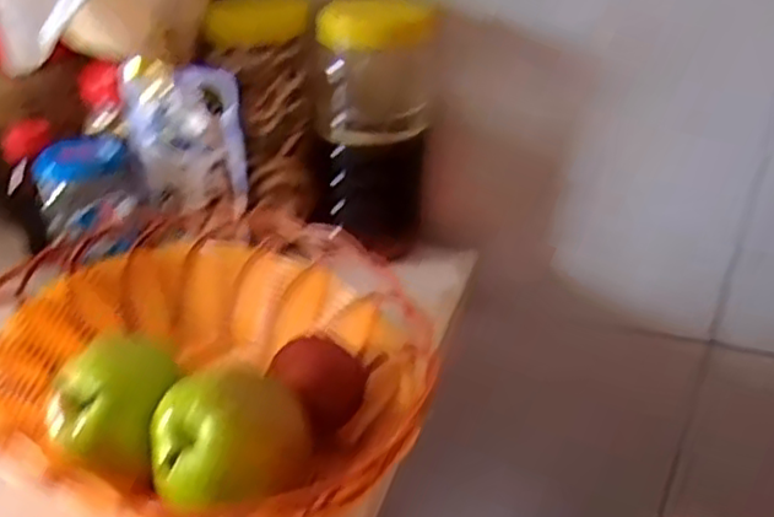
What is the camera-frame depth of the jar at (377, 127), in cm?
55.5
